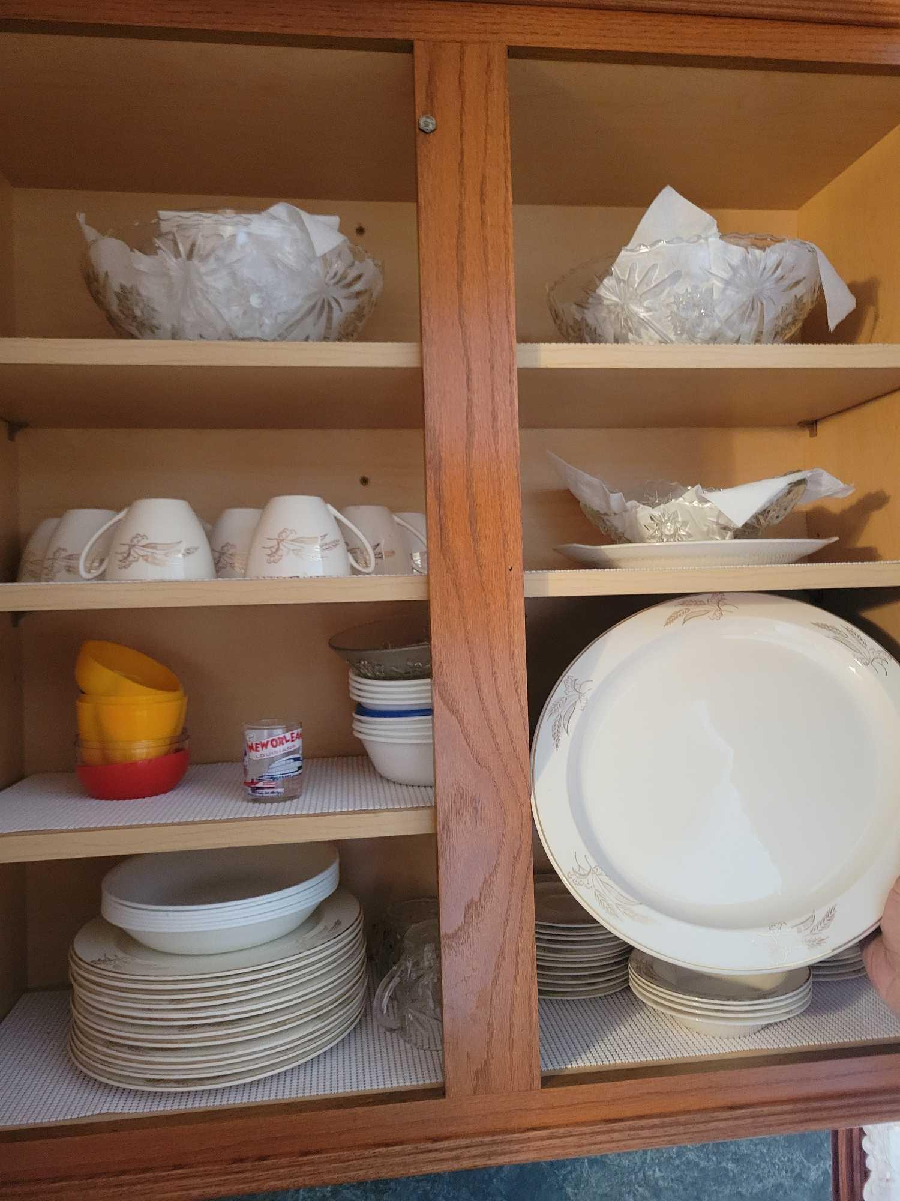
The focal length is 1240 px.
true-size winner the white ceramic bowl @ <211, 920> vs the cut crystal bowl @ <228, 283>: the cut crystal bowl
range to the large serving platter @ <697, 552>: 114.2 cm
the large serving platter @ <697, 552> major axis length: 25.6 cm
